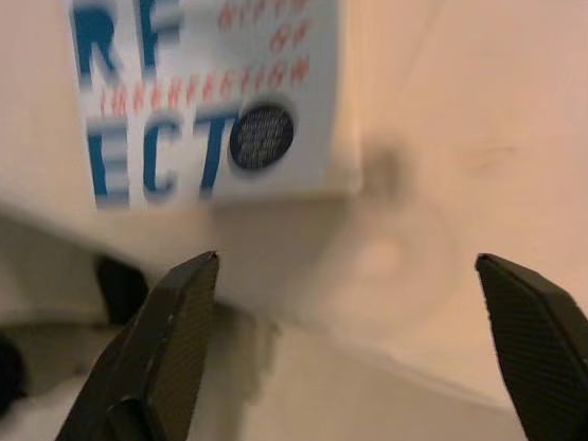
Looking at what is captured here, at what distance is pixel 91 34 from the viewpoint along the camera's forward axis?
0.18 meters

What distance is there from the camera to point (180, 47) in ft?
0.57

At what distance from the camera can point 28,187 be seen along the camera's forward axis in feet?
0.68

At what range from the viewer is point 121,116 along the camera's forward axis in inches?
7.21

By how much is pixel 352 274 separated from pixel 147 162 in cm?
10.5

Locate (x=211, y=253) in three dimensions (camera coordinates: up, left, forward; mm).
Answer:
(-8, 20, 104)

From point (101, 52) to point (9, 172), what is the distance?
7.6cm

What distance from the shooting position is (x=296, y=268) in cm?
20.1

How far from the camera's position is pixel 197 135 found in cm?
18.0

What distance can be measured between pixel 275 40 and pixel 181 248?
0.331 ft

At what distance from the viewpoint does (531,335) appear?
0.268 feet

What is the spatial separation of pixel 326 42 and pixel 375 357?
0.14 meters

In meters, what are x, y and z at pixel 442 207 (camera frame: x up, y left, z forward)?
(0.006, -0.068, 0.195)

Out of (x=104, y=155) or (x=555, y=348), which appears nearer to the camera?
(x=555, y=348)

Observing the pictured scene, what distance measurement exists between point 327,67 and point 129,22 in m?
0.09

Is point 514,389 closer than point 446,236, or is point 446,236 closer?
point 514,389

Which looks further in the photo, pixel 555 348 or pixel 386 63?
pixel 386 63

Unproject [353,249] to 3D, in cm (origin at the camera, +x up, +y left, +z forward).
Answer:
(-1.4, -2.8, 20.0)

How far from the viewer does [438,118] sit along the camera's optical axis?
0.628ft

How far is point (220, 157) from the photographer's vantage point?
180 millimetres

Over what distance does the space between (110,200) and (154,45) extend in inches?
2.82
